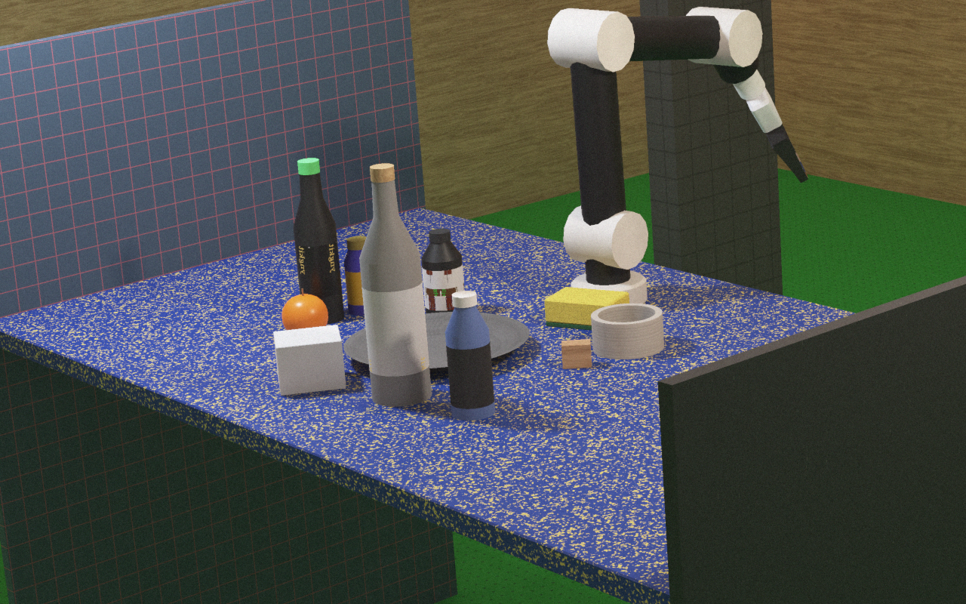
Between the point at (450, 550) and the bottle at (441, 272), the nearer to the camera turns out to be the bottle at (441, 272).
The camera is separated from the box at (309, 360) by 3.06 m.
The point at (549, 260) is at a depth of 3.60 m.
